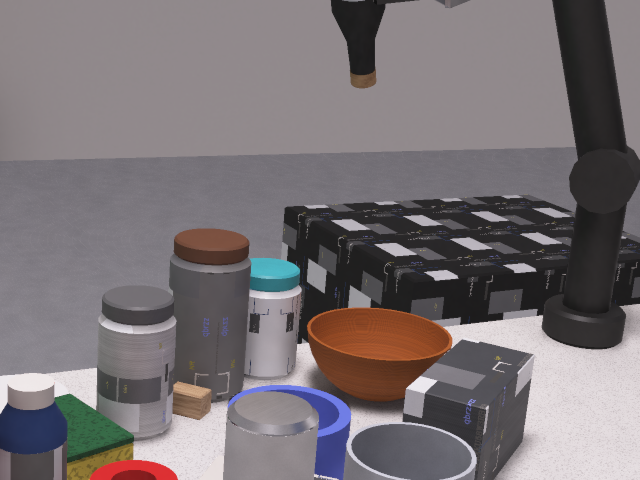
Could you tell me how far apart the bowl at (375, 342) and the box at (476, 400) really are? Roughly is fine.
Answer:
26 cm
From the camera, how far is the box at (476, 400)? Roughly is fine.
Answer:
78 cm
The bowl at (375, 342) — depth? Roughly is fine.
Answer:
103 cm
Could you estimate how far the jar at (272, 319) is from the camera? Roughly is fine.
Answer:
96 cm
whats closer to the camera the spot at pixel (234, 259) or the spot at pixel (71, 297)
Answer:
The spot at pixel (234, 259)
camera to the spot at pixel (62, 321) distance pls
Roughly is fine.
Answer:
321 cm
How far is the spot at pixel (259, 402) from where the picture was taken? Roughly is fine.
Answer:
62 cm
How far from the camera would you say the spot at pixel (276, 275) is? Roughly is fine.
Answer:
96 cm
